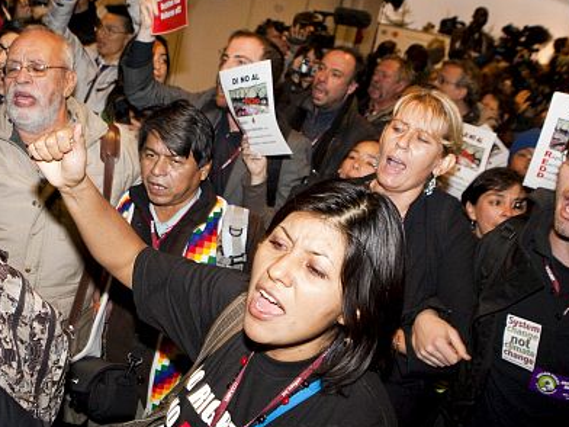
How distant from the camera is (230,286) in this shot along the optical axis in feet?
6.09

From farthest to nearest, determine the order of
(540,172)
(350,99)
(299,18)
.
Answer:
(299,18) > (350,99) > (540,172)

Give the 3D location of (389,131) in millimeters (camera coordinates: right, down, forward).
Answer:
(432, -352, 2732)

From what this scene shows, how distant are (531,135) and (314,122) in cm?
174

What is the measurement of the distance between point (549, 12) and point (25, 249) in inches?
1277

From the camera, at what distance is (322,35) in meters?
6.21

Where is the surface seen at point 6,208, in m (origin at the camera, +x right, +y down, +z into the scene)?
(-1.19, -0.02, 2.49)

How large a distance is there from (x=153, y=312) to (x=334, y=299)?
1.96 ft

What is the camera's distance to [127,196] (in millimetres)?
2808

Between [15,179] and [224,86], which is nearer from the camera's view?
[15,179]

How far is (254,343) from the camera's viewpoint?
1.67m

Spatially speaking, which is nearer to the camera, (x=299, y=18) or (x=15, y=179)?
(x=15, y=179)

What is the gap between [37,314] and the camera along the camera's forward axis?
5.18 feet

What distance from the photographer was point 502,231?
2790 millimetres

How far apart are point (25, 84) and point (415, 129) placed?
1.69 meters

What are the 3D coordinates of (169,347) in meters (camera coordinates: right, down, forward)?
(-0.49, 0.57, 2.61)

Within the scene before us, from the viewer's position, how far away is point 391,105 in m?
5.25

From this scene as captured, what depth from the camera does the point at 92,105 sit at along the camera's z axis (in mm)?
4440

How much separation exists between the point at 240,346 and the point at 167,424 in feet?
1.01

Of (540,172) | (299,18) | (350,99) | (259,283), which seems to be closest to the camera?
(259,283)

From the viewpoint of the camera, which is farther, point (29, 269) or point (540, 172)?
point (540, 172)

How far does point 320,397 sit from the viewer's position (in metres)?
1.58

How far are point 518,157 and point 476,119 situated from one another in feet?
2.95
